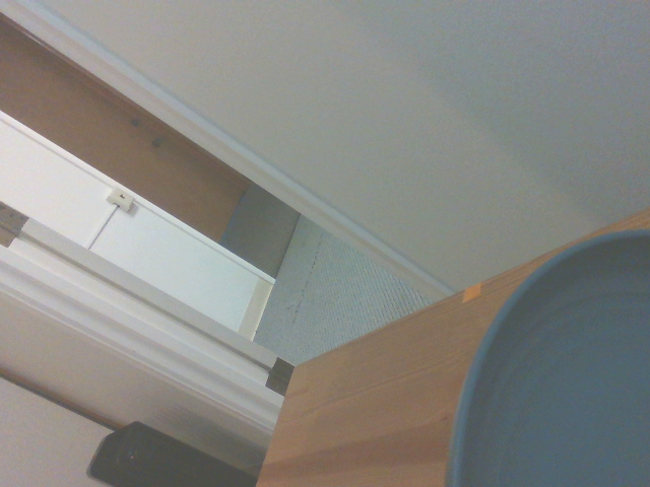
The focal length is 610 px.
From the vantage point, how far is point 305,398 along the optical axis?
74.6 centimetres

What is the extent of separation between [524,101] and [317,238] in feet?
9.985

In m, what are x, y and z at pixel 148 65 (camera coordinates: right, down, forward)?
(-0.253, -0.271, 0.902)

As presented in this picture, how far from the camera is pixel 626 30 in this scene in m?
0.657

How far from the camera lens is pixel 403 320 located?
2.151ft

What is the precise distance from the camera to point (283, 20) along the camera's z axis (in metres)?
0.771

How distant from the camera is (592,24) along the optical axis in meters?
0.663

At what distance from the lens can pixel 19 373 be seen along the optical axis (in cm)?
214.4

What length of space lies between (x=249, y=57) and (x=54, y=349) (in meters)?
1.410

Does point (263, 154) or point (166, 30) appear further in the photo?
point (263, 154)

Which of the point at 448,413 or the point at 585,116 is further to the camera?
the point at 585,116

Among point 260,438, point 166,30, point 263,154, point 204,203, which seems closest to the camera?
point 166,30

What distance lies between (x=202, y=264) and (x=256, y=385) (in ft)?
6.688

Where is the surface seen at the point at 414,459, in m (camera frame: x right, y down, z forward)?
(0.077, 0.174, 0.515)

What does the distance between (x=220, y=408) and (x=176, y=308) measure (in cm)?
35.9

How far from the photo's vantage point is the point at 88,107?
5903mm

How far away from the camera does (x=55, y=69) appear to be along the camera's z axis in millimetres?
5854

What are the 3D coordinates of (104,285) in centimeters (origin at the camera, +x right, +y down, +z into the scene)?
(-68.5, 10.9, 194.1)

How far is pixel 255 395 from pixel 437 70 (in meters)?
1.442

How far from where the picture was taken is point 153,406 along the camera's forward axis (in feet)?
6.787

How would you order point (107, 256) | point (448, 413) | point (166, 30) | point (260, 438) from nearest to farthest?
point (448, 413) → point (166, 30) → point (260, 438) → point (107, 256)

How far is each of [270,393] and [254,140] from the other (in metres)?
1.243

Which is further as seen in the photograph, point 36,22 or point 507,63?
point 36,22
